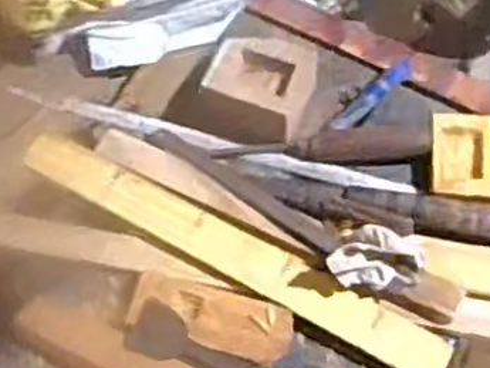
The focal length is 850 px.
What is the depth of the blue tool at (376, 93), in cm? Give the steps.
Edges: (335, 130), (410, 58)
Physical size across the view ≈ 11.2 cm
Apparent size = sqrt((410 - 335)^2 + (130 - 58)^2) = 104 px
Distance = focal length * physical size / apparent size = 850 * 11.2 / 104 = 91.5 cm
